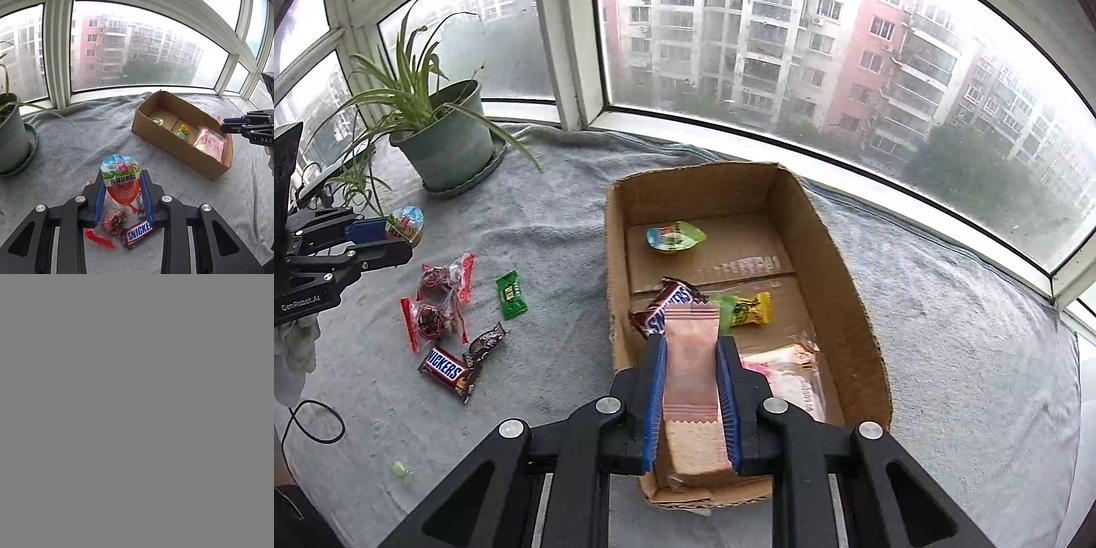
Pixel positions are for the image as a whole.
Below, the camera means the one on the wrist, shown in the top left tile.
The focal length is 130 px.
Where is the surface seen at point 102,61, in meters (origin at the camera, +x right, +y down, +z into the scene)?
(-0.096, -0.219, 0.333)

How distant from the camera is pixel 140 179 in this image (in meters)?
0.112

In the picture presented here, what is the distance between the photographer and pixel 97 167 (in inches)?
9.49

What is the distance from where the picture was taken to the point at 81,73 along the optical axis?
0.326 metres

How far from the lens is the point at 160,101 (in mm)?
413

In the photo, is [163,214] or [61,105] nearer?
[163,214]

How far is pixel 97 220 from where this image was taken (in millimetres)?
65

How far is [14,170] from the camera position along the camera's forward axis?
17.1cm

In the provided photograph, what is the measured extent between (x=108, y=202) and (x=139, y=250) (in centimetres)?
9.9

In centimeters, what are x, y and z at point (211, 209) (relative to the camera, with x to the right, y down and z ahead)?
(4.8, 4.4, 6.5)

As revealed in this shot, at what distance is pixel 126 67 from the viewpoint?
386 millimetres

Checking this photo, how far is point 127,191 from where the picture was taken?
0.111 meters

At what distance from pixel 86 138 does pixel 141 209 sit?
190 millimetres

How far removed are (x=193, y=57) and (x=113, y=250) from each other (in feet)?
2.223

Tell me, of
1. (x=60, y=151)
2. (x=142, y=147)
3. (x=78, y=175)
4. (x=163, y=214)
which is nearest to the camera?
(x=163, y=214)

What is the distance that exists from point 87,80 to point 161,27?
11.79 inches

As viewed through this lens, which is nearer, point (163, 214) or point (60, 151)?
point (163, 214)

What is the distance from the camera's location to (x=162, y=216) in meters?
0.068

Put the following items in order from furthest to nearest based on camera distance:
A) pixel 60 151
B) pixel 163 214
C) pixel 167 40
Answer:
pixel 167 40, pixel 60 151, pixel 163 214

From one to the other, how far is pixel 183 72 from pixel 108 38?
1.202 ft

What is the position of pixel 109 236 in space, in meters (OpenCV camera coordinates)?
(-0.035, 0.142, 0.148)

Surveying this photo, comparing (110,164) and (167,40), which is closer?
(110,164)
